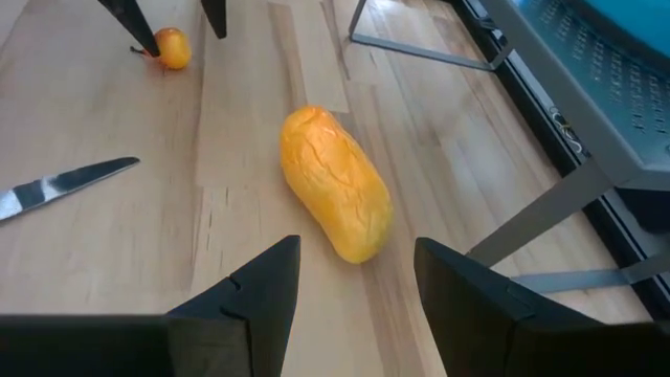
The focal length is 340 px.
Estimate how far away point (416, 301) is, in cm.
24.0
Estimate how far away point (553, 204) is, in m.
0.158
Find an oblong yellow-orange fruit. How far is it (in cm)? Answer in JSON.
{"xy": [335, 180], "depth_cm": 21.7}
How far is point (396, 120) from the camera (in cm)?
34.8
